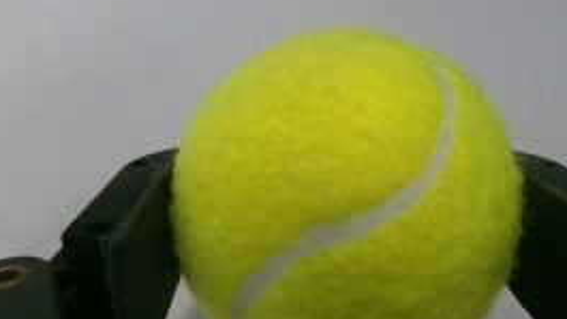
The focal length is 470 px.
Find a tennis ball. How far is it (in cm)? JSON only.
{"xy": [347, 180], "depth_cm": 7.2}
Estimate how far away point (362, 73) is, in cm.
7.7
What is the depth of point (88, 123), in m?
0.151
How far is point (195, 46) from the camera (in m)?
0.172
